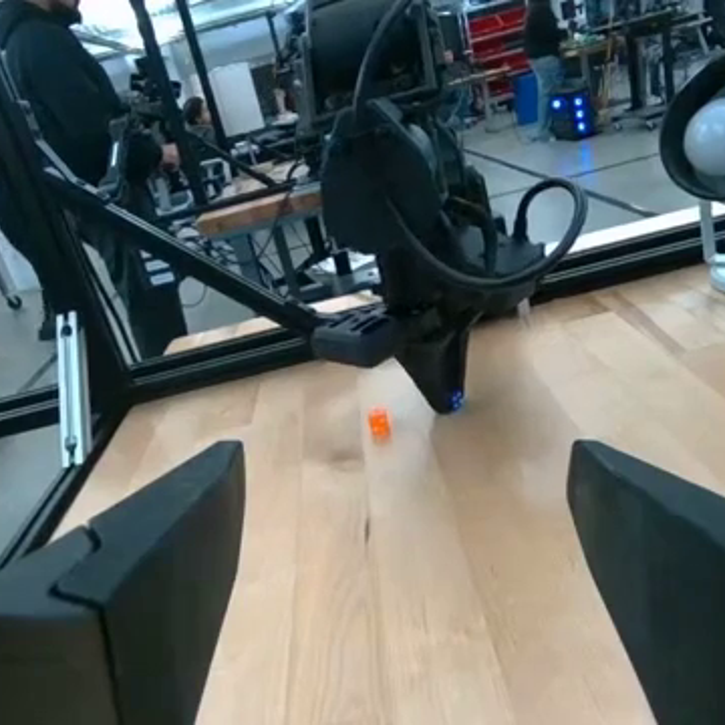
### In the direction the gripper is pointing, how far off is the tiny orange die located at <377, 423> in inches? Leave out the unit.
13.3

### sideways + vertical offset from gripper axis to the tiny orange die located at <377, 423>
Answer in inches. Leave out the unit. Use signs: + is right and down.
(0.2, 6.3)

